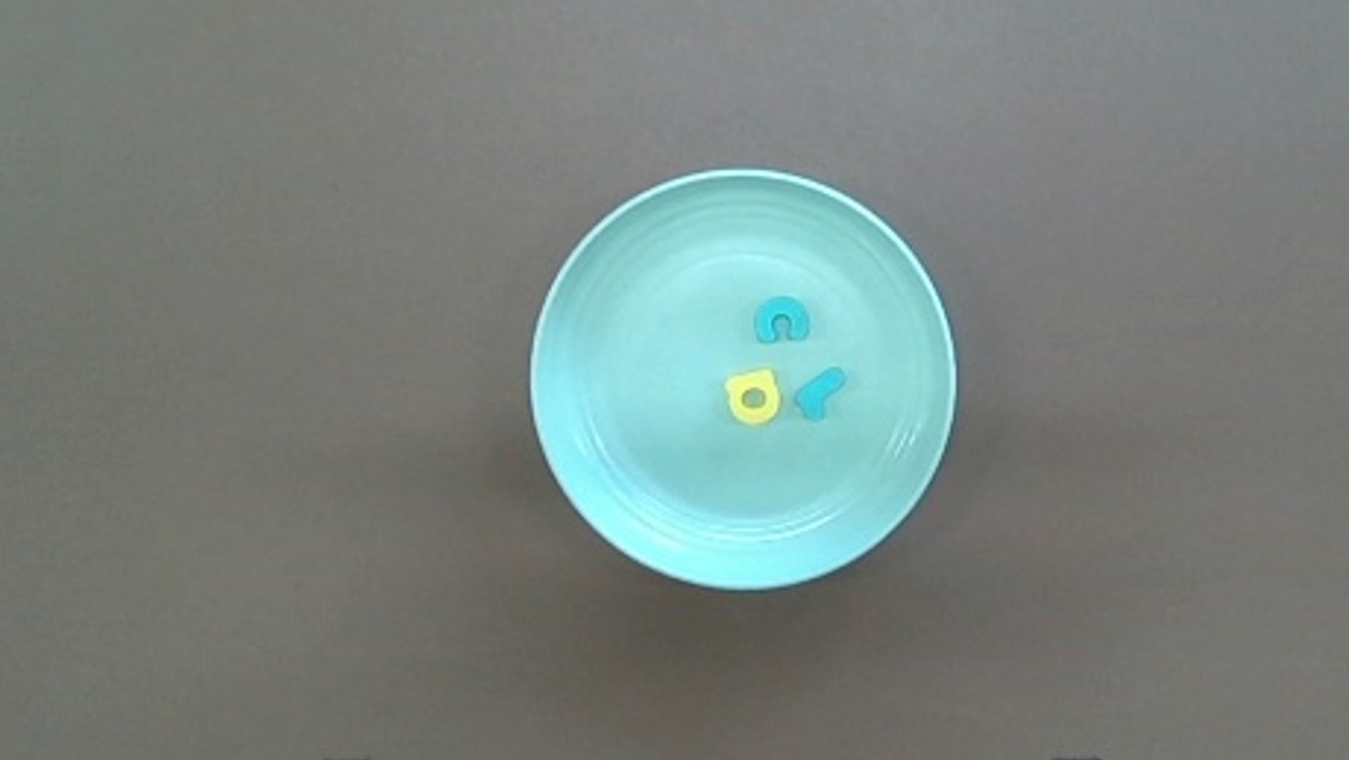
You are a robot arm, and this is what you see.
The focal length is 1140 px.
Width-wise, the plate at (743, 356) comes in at 20 centimetres.
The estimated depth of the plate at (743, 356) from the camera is 55 centimetres.
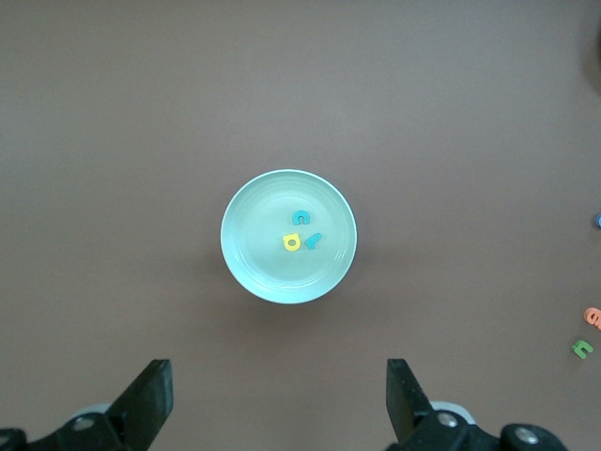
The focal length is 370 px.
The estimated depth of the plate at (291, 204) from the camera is 54 centimetres.
